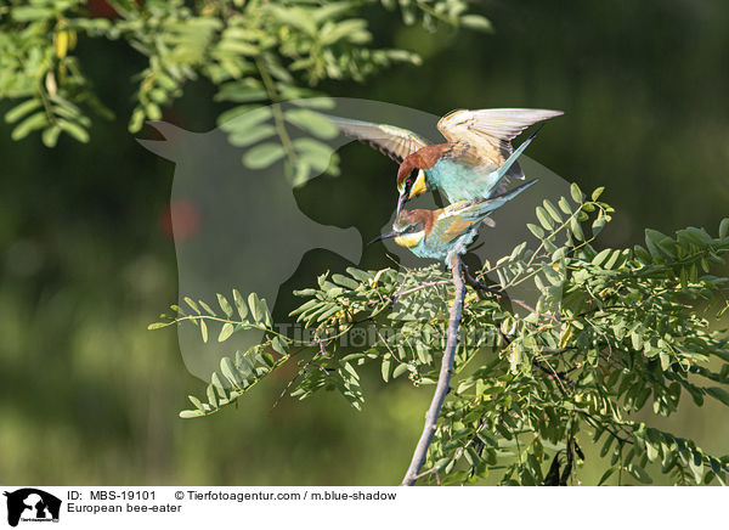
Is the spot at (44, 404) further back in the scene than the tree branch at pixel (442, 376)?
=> Yes
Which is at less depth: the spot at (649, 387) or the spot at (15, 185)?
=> The spot at (649, 387)
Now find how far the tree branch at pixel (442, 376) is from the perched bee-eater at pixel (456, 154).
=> 34 centimeters
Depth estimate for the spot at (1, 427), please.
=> 206 centimeters
